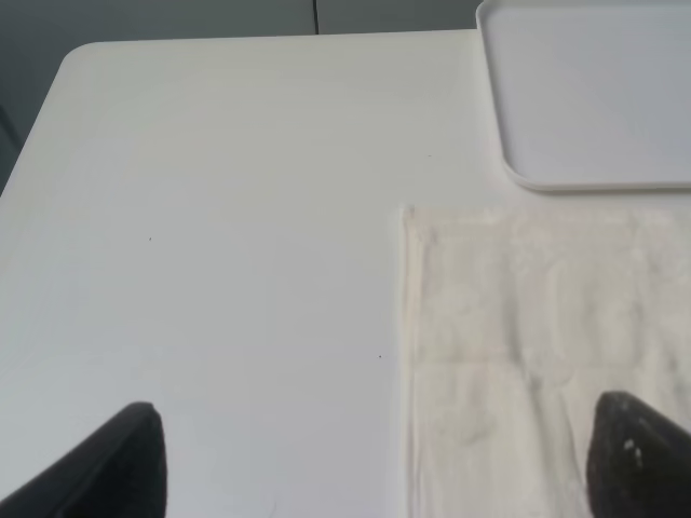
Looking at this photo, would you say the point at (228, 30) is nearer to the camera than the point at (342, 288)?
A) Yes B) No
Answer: B
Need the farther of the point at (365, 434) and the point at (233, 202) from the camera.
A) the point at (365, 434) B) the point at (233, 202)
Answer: B
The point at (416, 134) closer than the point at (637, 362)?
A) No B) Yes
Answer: A
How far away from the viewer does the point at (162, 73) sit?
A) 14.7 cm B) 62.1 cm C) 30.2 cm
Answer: B
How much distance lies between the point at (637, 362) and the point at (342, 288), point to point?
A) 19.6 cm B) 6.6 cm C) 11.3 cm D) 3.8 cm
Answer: A
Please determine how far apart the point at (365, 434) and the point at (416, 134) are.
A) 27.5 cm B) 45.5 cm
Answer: A
